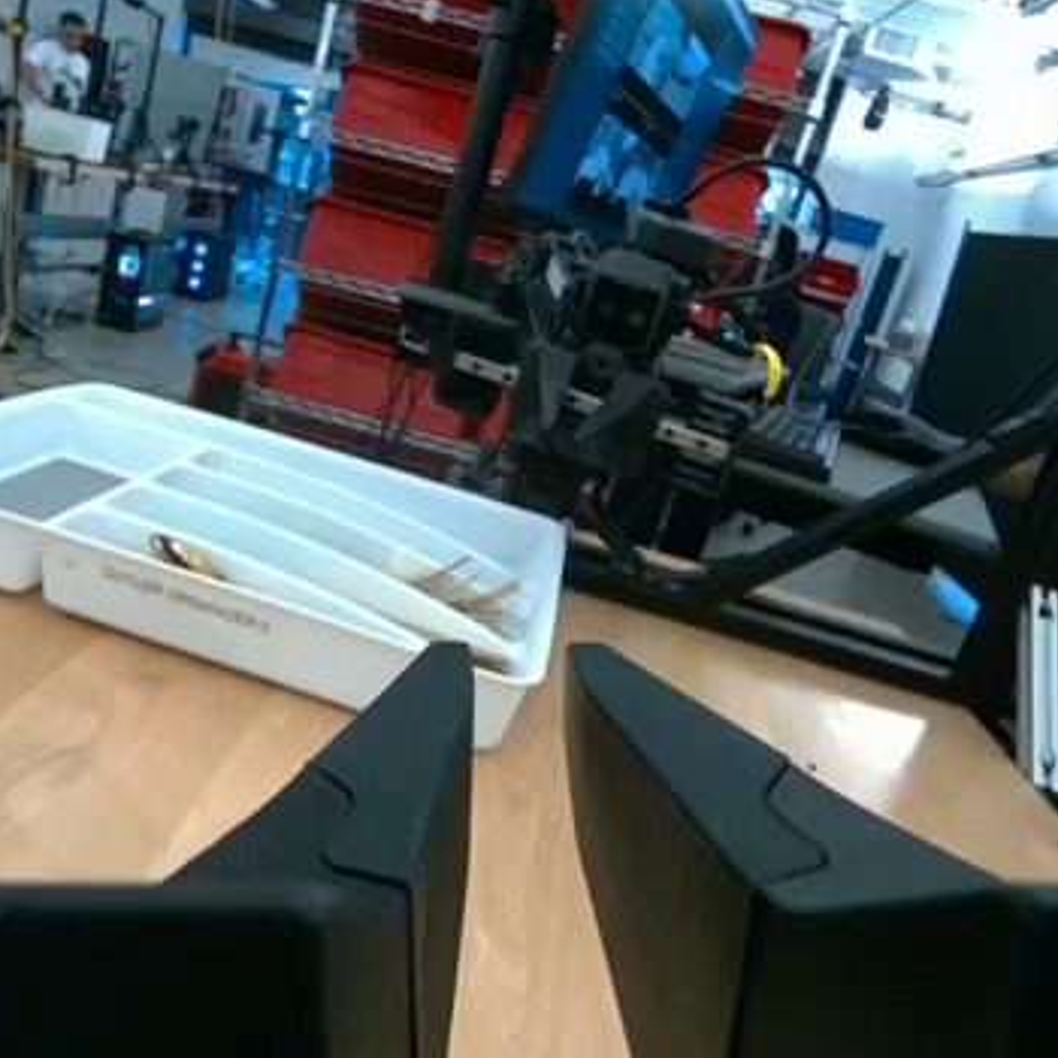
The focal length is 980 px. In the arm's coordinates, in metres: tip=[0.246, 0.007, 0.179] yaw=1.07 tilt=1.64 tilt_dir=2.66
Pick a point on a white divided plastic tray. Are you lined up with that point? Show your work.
White divided plastic tray: pixel (222, 593)
Where the gripper would land if lowered straight down: below the picture
Error right in the picture ~ -0.084 m
Error up in the picture ~ 0.350 m
Picture right, in the arm's axes = (cos(yaw), sin(yaw)) = (cos(1.07), sin(1.07)) = (0.480, 0.877)
Picture up, in the arm's axes = (-sin(yaw), cos(yaw)) = (-0.877, 0.480)
Move = error right * picture right + error up * picture up = -0.084 * (0.480, 0.877) + 0.350 * (-0.877, 0.480) = (-0.347, 0.094) m
Goal = tip + move = (0.246, 0.007) + (-0.347, 0.094) = (-0.101, 0.101) m
Length of the move = sqrt((-0.347)**2 + 0.094**2) = 0.360 m
Lined up (within 0.02 m)? 0.360 >= 0.02, so no
